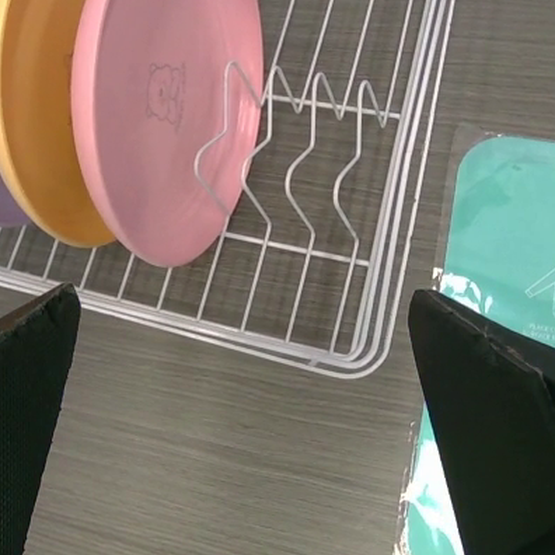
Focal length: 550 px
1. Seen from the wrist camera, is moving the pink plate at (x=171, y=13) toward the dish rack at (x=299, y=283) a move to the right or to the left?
right
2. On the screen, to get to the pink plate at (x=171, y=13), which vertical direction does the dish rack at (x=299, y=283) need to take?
up
